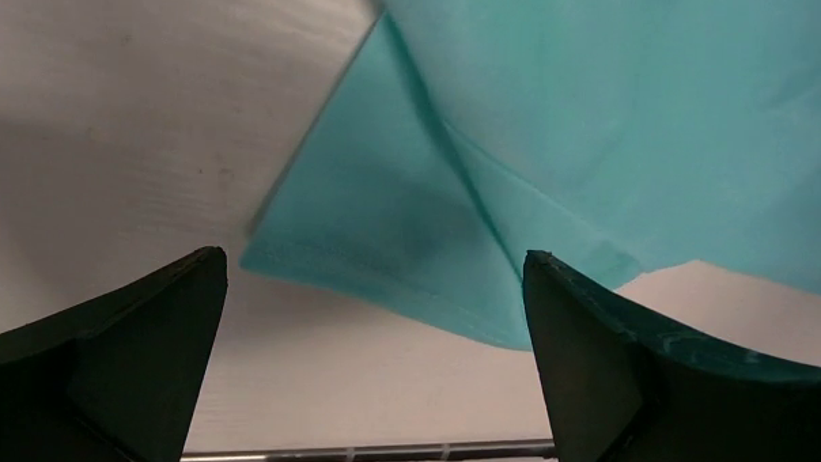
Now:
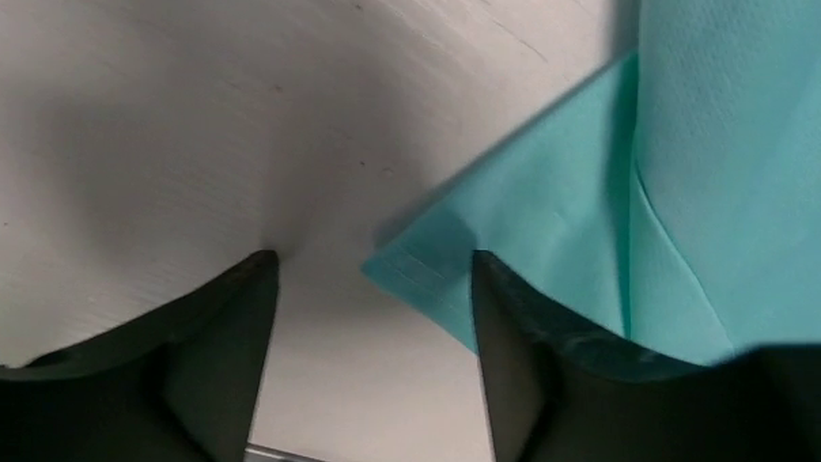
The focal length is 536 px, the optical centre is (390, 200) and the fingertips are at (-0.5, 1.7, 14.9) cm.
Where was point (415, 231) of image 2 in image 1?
[273, 215]
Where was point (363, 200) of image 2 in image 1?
[215, 203]
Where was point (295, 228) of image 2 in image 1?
[167, 245]
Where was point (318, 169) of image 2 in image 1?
[162, 187]
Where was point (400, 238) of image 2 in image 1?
[262, 226]
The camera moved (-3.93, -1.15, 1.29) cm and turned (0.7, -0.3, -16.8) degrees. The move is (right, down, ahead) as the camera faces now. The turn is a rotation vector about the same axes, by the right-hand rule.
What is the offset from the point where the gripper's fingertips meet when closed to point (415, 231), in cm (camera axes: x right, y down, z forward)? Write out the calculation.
Match in image 1: (273, 215)
Lens distortion: small
Corrected for the turn = (273, 215) rotated by (-0.7, 0.3, 16.8) degrees = (276, 187)
Disparity in x = 276 - 415 = -139 px
Pixels from centre = 276 - 390 = -114 px
Depth = (focal length × move right - pixels from centre × move ahead) / disparity = (536 × (-3.93) - (-114) × 1.29) / (-139) = (-2106.48 - (-147.06)) / (-139) = -1959.42 / (-139) = 14.1 cm
Right of the camera = (x - centre x) × depth / focal length = (415 - 390) × 14.1 / 536 = 0.7 cm
Down from the camera = (y - centre y) × depth / focal length = (231 - 200) × 14.1 / 536 = 0.8 cm
Offset = (right, down, depth) - fingertips = (0.7, 0.8, 14.1) - (-0.5, 1.7, 14.9) = (1.2, -0.9, -0.8) cm
Would the fingertips close on that exact spot? maybe
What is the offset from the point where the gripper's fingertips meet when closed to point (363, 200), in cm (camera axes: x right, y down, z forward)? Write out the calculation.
Match in image 1: (215, 203)
Lens distortion: small
Corrected for the turn = (215, 203) rotated by (-0.7, 0.3, 16.8) degrees = (224, 159)
Disparity in x = 224 - 363 = -139 px
Pixels from centre = 224 - 390 = -166 px
Depth = (focal length × move right - pixels from centre × move ahead) / disparity = (536 × (-3.93) - (-166) × 1.29) / (-139) = (-2106.48 - (-214.14)) / (-139) = -1892.34 / (-139) = 13.6 cm
Right of the camera = (x - centre x) × depth / focal length = (363 - 390) × 13.6 / 536 = -0.7 cm
Down from the camera = (y - centre y) × depth / focal length = (200 - 200) × 13.6 / 536 = 0.0 cm
Offset = (right, down, depth) - fingertips = (-0.7, 0.0, 13.6) - (-0.5, 1.7, 14.9) = (-0.2, -1.7, -1.3) cm
Would the fingertips close on that exact spot? no
